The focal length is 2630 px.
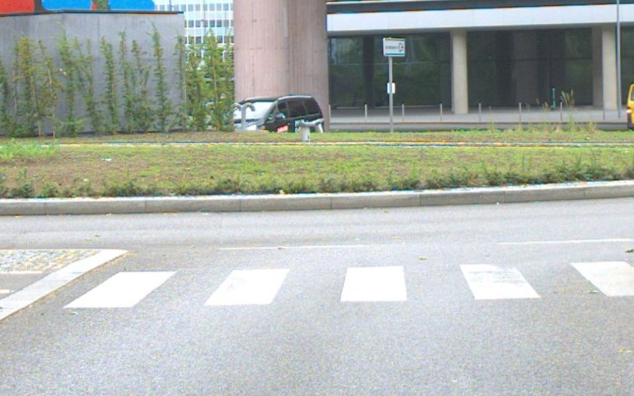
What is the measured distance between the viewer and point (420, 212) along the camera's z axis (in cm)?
3378

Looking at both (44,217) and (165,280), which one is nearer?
(165,280)

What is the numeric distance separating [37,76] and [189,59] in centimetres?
314

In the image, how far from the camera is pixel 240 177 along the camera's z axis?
37272 millimetres

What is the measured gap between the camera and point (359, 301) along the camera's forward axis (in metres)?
19.5

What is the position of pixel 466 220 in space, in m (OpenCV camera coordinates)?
(1.82, 0.27, 32.06)

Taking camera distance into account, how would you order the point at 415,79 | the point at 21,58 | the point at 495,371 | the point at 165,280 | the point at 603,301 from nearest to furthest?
the point at 495,371, the point at 603,301, the point at 165,280, the point at 21,58, the point at 415,79

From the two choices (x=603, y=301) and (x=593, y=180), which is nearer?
(x=603, y=301)

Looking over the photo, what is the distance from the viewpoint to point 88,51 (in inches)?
1937

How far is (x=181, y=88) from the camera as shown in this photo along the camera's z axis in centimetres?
5055

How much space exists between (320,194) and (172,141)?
1083 cm

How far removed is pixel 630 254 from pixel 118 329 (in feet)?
31.4

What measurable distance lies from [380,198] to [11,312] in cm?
1623

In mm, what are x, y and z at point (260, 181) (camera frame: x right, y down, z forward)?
(-765, -228, 35657)

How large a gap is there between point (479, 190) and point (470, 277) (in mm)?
13559

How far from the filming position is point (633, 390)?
13825 mm

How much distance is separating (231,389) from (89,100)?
3613cm

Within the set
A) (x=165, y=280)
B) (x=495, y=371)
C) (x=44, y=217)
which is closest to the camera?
(x=495, y=371)

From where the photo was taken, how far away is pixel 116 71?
49631 millimetres

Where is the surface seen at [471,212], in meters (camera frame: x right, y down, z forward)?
(1.97, 0.19, 33.50)

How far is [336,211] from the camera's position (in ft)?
112

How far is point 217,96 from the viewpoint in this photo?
5198cm

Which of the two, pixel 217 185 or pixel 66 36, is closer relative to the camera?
pixel 217 185
